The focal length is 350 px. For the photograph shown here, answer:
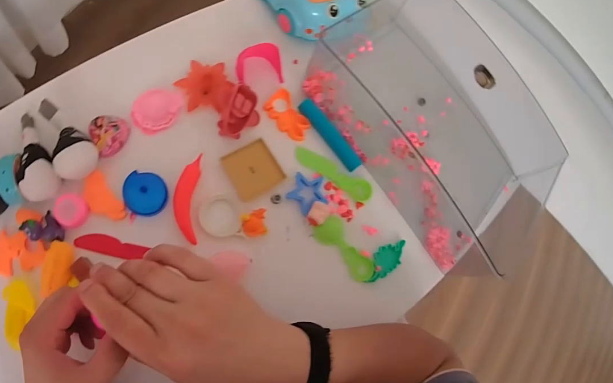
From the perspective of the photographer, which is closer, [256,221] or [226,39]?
[256,221]

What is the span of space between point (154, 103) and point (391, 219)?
12.31 inches

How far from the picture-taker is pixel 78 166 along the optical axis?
0.983 feet

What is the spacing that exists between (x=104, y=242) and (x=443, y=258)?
40.1 centimetres

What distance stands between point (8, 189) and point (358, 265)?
39.2cm

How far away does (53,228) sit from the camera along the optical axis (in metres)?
0.295

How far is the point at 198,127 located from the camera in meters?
0.374

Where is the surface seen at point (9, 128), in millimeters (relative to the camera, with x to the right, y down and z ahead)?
(-349, -66, 299)

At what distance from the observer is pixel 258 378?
0.224m

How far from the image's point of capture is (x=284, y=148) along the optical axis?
399mm

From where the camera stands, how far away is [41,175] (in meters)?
0.282

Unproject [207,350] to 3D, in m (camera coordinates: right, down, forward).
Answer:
(-0.059, 0.107, 0.207)

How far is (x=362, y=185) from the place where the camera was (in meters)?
0.415

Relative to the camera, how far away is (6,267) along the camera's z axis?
27.4 centimetres

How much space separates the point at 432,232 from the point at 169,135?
1.113 ft

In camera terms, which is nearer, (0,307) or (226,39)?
(0,307)

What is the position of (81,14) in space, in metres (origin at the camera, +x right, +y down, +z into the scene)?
(-0.862, -0.695, 1.036)

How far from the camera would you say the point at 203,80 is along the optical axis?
1.260ft

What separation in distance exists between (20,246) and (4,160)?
0.323 feet

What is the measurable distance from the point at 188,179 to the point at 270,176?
9.0 centimetres
